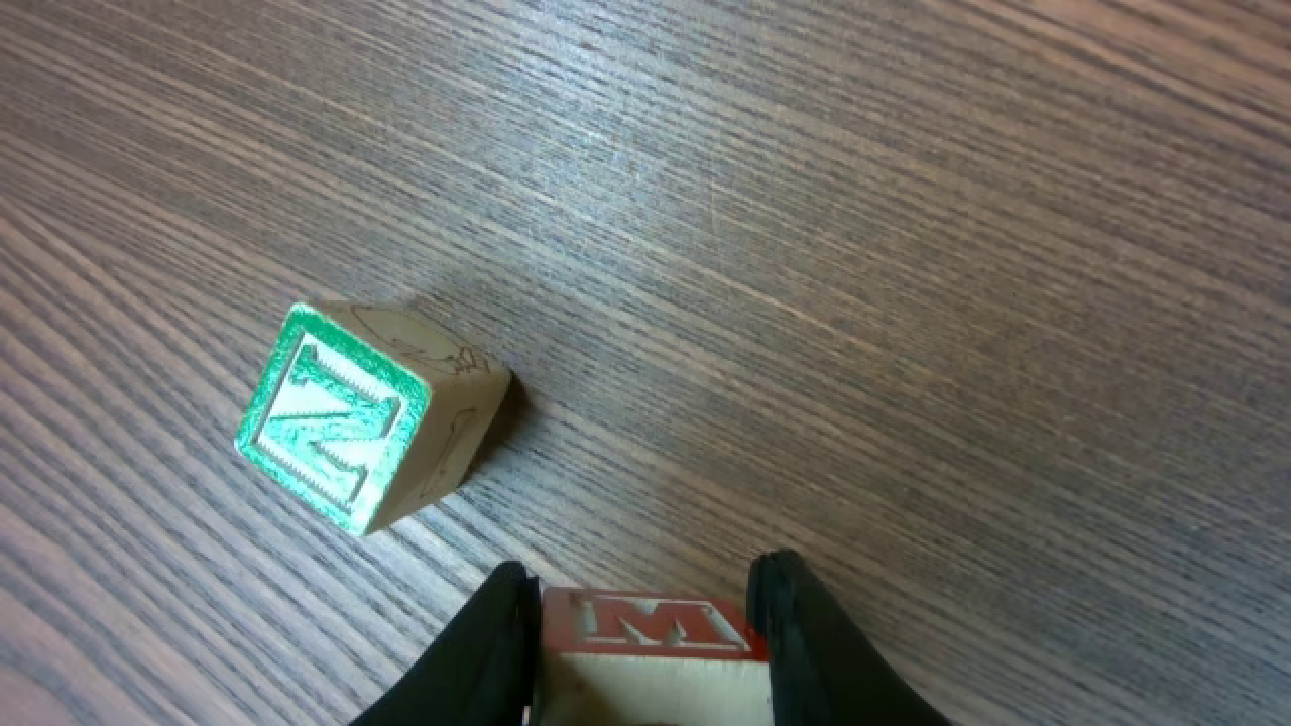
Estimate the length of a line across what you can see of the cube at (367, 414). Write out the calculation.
True size ~ 4.0 cm
Opposite edges: (267, 364), (469, 465)
Size in pixels = sqrt((469 - 267)**2 + (465 - 364)**2) = 226 px
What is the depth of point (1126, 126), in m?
0.104
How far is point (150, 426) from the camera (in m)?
0.153
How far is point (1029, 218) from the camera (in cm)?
10.8
